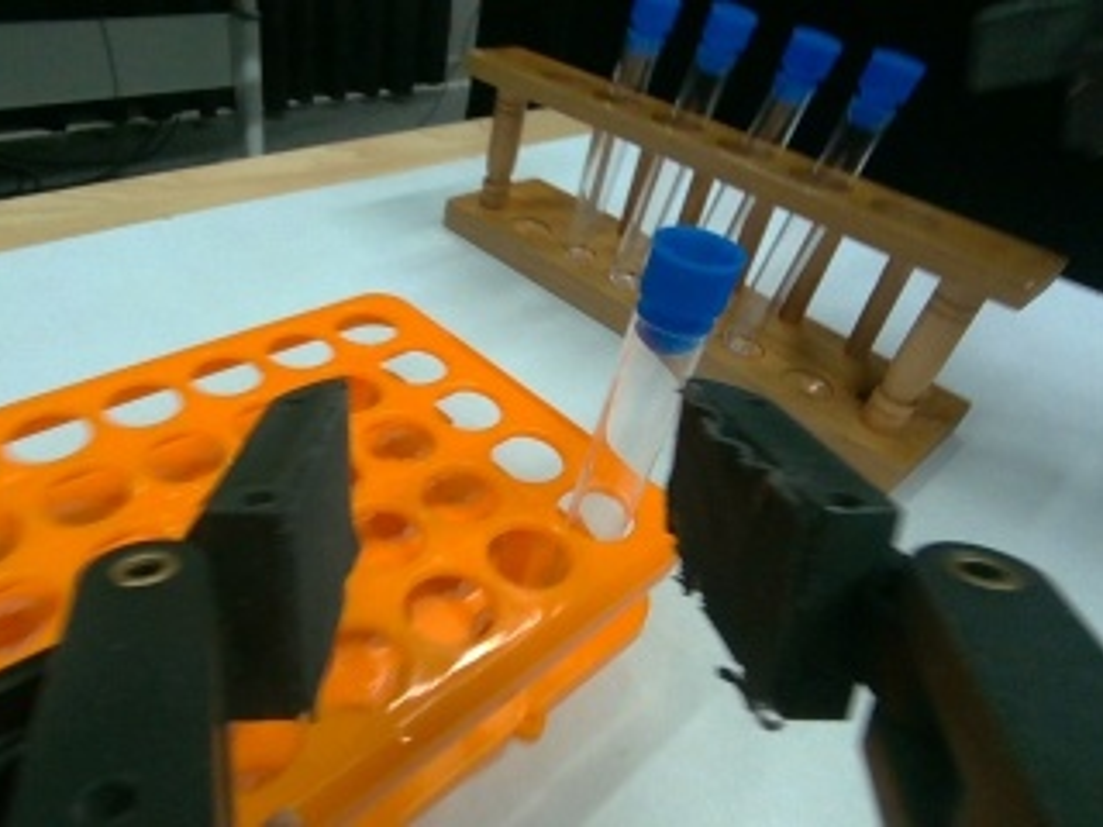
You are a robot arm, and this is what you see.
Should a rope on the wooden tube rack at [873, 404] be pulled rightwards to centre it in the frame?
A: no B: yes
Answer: A
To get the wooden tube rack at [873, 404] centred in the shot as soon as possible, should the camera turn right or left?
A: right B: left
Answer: A
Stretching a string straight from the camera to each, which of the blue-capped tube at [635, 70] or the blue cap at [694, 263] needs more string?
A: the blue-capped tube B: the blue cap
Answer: A
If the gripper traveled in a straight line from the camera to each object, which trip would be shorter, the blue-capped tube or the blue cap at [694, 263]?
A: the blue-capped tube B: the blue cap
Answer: B
